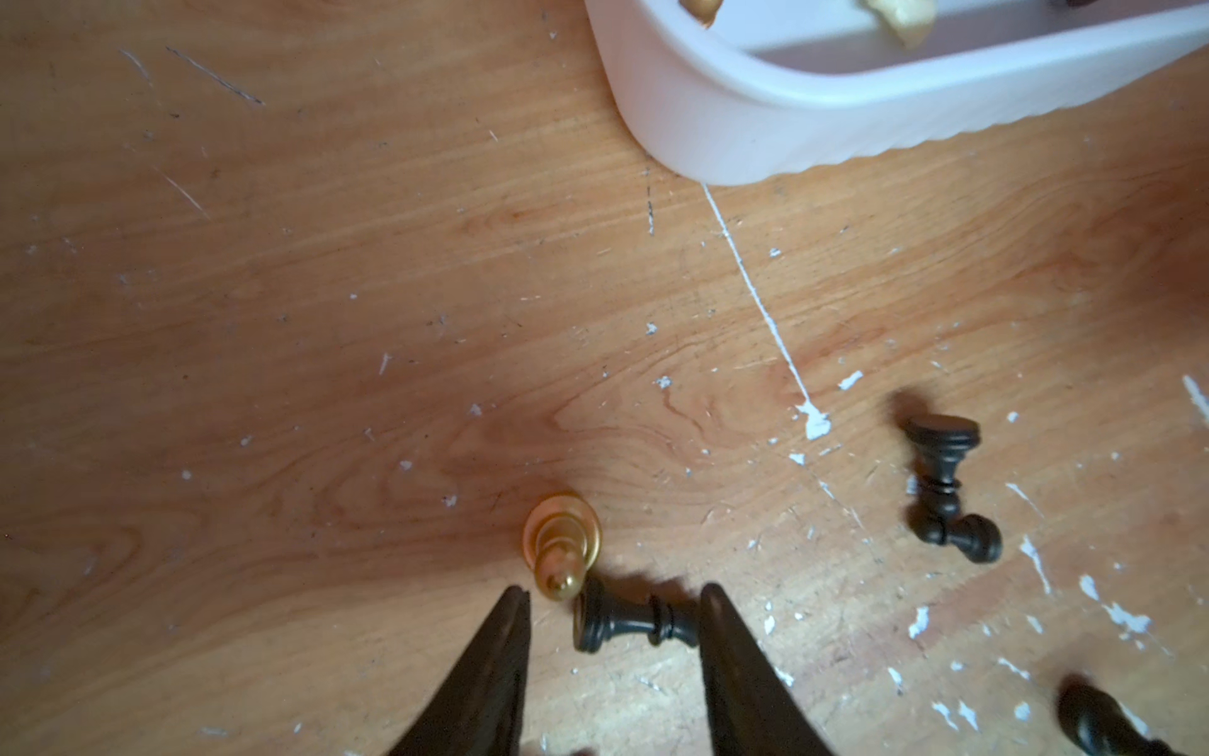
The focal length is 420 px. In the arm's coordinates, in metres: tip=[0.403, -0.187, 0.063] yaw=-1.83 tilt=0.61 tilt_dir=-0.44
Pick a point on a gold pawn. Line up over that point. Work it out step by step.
Gold pawn: at (560, 542)
Where the gripper would land: (596, 553)
Gap right in the picture ≈ -0.011 m
Gap up in the picture ≈ 0.006 m
Picture right, in the arm's axes = (cos(yaw), sin(yaw)) = (cos(-1.83), sin(-1.83)) = (-0.256, -0.967)
Picture up, in the arm's axes = (-sin(yaw), cos(yaw)) = (0.967, -0.256)
Move = gap right · picture right + gap up · picture up = -0.011 · (-0.256, -0.967) + 0.006 · (0.967, -0.256) = (0.009, 0.009) m
Target = tip + move = (0.403, -0.187) + (0.009, 0.009) = (0.412, -0.178) m
Distance to move = √(0.009² + 0.009²) = 0.013 m
Lined up before the move (within 0.02 m)? 0.013 < 0.02, so yes
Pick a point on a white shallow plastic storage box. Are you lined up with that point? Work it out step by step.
White shallow plastic storage box: at (783, 90)
Where the gripper would land: (596, 553)
Gap right in the picture ≈ 0.035 m
Gap up in the picture ≈ 0.105 m
Picture right, in the arm's axes = (cos(yaw), sin(yaw)) = (cos(-1.83), sin(-1.83)) = (-0.256, -0.967)
Picture up, in the arm's axes = (-sin(yaw), cos(yaw)) = (0.967, -0.256)
Move = gap right · picture right + gap up · picture up = 0.035 · (-0.256, -0.967) + 0.105 · (0.967, -0.256) = (0.093, -0.061) m
Target = tip + move = (0.403, -0.187) + (0.093, -0.061) = (0.496, -0.248) m
Distance to move = √(0.093² + (-0.061)²) = 0.111 m
Lined up (within 0.02 m)? 0.111 ≥ 0.02, so no
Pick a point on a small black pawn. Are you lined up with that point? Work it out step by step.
Small black pawn: at (606, 615)
Where the gripper would land: (596, 553)
Gap right in the picture ≈ 0.003 m
Gap up in the picture ≈ -0.016 m
Picture right, in the arm's axes = (cos(yaw), sin(yaw)) = (cos(-1.83), sin(-1.83)) = (-0.256, -0.967)
Picture up, in the arm's axes = (-sin(yaw), cos(yaw)) = (0.967, -0.256)
Move = gap right · picture right + gap up · picture up = 0.003 · (-0.256, -0.967) + (-0.016) · (0.967, -0.256) = (-0.016, 0.001) m
Target = tip + move = (0.403, -0.187) + (-0.016, 0.001) = (0.387, -0.186) m
Distance to move = √((-0.016)² + 0.001²) = 0.016 m
Lined up (within 0.02 m)? 0.016 < 0.02, so yes
